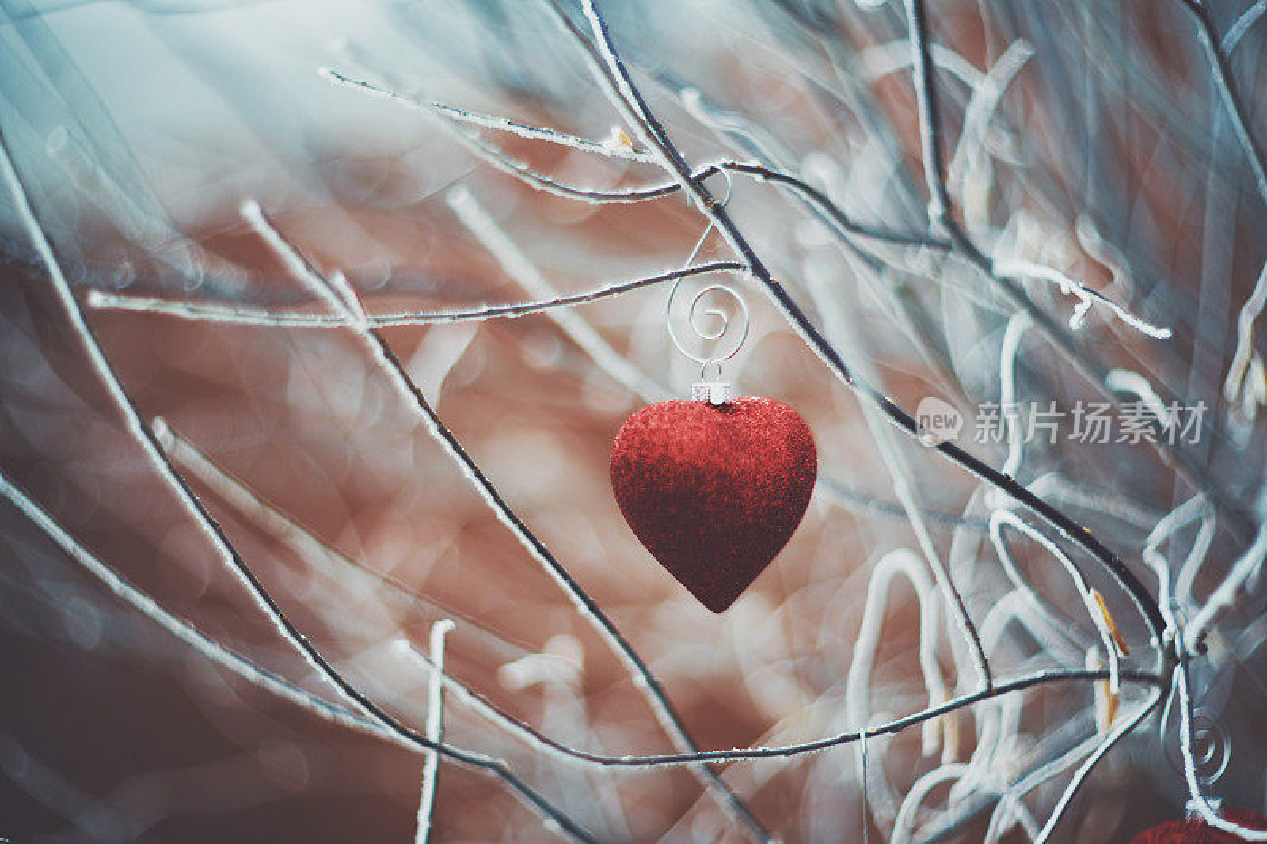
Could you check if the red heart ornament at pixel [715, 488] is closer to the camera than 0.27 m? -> no
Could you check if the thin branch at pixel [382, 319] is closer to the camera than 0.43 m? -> yes
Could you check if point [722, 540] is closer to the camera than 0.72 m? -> yes
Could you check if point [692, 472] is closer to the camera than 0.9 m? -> yes
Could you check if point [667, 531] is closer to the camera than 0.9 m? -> yes
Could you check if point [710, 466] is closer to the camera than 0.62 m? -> yes
